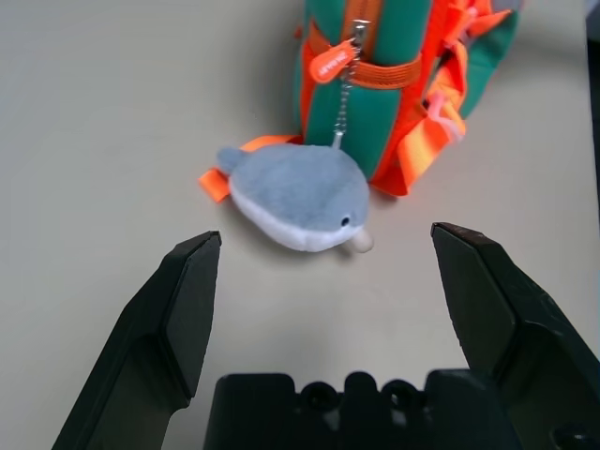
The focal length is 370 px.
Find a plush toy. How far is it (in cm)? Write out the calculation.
Position in the image: (303, 194)
Opposite edges: (232, 197), (367, 197)
Apparent size = 367 - 232 = 135 px
True size ≈ 8.2 cm
Depth = focal length × true size / apparent size = 370 × 8.2 / 135 = 22.5 cm
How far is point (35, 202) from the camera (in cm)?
23.8
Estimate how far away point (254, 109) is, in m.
0.32
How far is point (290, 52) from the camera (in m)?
0.37
